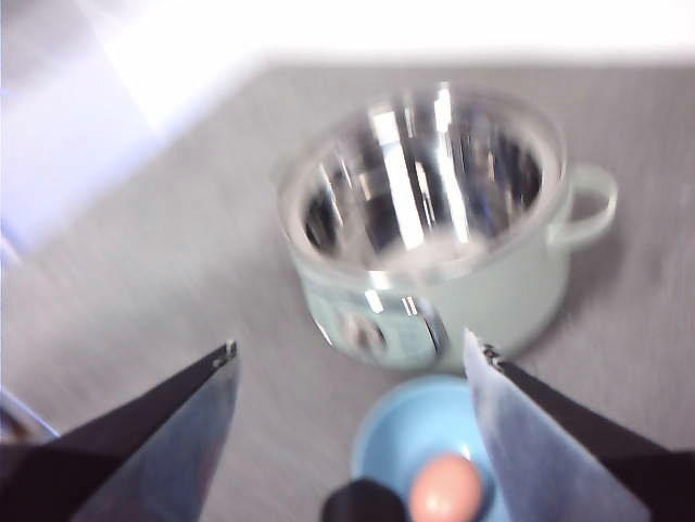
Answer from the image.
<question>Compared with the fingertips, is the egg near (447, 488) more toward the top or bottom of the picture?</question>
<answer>The egg near (447, 488) is nearer the bottom of the picture than the fingertips.</answer>
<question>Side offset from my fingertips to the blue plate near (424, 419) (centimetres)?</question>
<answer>From here, 5.3cm to the right.</answer>
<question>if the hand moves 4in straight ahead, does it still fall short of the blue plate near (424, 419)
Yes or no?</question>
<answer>Yes</answer>
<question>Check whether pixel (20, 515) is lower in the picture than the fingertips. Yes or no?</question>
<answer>Yes.</answer>
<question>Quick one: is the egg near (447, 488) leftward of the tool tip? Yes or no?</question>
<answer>No</answer>
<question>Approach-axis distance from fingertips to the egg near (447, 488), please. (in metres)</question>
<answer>Approximately 0.136m.</answer>
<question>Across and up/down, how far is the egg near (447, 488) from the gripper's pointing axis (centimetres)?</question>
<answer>The gripper should go 6.2cm to the right and 19.0cm down.</answer>
